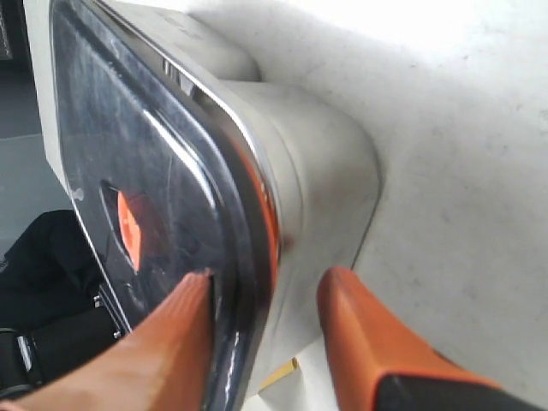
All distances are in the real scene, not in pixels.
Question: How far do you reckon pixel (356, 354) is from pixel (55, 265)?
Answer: 45.1 in

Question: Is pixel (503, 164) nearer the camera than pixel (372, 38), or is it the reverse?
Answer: pixel (503, 164)

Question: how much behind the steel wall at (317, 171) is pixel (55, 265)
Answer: 37.1 in

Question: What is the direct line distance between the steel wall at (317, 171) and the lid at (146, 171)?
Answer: 2.3 in

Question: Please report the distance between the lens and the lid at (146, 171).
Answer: 5.7 in

